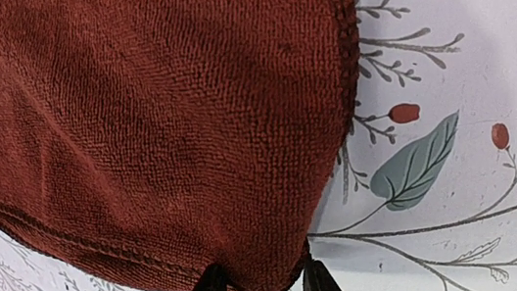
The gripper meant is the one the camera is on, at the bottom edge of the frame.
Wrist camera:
Measured at the fingertips, my distance to the red towel at (x=153, y=43) is 7.7 centimeters.
